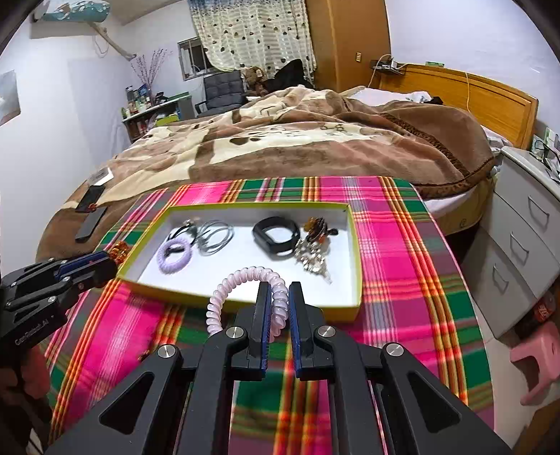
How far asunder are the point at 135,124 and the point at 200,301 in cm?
268.9

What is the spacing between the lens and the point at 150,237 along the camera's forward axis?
0.290 metres

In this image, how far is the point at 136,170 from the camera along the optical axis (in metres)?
0.726

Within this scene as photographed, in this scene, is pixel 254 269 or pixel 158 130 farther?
pixel 158 130

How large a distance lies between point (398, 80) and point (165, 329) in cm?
203.1

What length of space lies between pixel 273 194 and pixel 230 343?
323 mm

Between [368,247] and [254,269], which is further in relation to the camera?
[368,247]

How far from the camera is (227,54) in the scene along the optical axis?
187.5 cm

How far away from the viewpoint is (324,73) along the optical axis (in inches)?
70.55

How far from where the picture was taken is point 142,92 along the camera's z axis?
1.924m

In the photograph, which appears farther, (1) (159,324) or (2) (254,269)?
(1) (159,324)

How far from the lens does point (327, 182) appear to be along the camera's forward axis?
39.2 centimetres

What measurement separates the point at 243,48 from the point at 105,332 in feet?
9.018

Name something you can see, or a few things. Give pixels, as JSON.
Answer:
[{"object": "pale pink coil hair tie", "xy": [240, 274]}]

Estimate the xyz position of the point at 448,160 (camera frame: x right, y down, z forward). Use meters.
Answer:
(0.527, -0.214, 0.520)

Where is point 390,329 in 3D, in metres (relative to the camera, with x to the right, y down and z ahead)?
(0.105, 0.096, 0.175)

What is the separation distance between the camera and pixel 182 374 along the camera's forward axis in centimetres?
6.1

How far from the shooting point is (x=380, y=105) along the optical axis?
1022mm
